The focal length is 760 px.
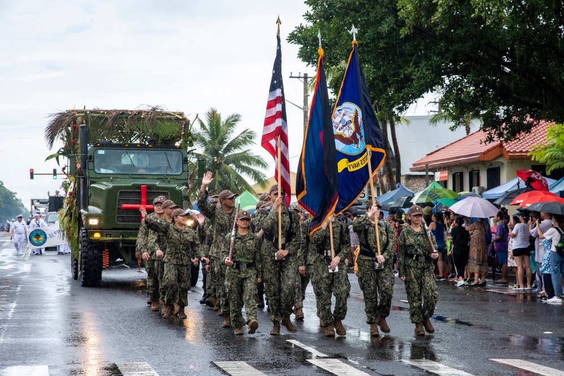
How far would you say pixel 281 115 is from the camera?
35.5ft

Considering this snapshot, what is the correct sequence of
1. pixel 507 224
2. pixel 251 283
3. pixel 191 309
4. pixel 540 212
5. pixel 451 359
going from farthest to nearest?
pixel 507 224, pixel 540 212, pixel 191 309, pixel 251 283, pixel 451 359

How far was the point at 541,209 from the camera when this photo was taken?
581 inches

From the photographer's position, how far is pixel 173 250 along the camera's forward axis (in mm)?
12023

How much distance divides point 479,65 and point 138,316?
9.89 metres

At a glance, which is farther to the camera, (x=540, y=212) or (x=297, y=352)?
(x=540, y=212)

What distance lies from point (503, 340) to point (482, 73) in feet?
29.4

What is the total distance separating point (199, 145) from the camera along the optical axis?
4444 cm

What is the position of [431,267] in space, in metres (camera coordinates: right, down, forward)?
(2.01, 1.07, 10.22)

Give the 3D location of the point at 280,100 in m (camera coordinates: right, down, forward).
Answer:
(-0.02, -1.26, 10.92)

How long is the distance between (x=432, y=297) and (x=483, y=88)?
9487 mm

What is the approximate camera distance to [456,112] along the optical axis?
1966 centimetres

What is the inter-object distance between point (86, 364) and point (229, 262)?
2595 mm

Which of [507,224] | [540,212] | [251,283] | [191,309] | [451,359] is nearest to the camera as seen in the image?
[451,359]

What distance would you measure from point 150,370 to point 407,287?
13.0 feet

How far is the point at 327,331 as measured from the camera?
9852mm

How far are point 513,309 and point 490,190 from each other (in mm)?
9898

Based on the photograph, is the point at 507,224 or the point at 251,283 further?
the point at 507,224

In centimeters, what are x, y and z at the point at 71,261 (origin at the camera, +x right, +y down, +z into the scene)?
(-540, 189, 1947)

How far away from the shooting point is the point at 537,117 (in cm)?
1833

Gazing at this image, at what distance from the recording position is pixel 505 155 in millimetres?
29531

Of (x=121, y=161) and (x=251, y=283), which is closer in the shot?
(x=251, y=283)

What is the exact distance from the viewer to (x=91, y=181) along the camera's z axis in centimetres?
1719
